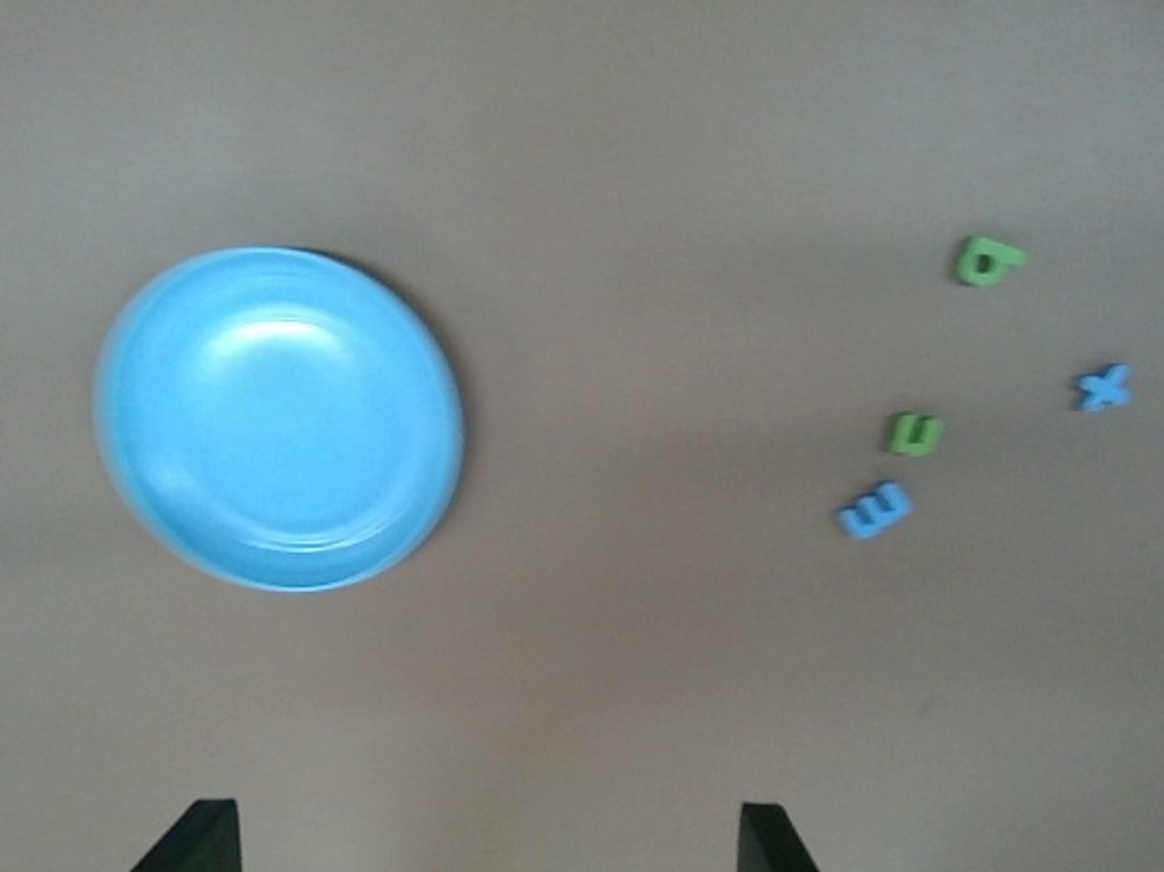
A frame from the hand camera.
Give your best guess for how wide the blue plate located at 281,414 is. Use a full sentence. The blue plate located at 281,414 is approximately 20.4 cm in width.
